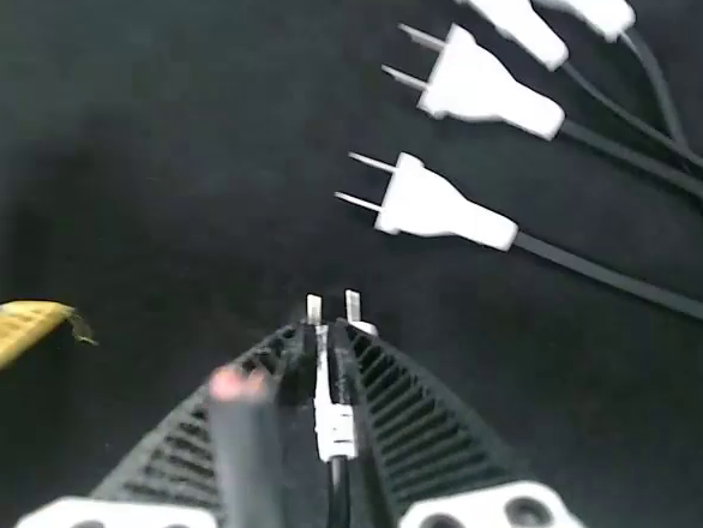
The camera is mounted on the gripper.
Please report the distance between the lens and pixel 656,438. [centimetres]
16.4 centimetres.
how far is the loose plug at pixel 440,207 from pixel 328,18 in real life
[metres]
I get 0.067 metres.
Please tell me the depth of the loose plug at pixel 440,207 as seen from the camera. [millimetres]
Roughly 164 millimetres.
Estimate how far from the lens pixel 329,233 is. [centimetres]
The camera is 17.1 centimetres from pixel 329,233.
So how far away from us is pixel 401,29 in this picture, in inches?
6.6 inches or so.
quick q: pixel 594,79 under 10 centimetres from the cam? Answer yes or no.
No.
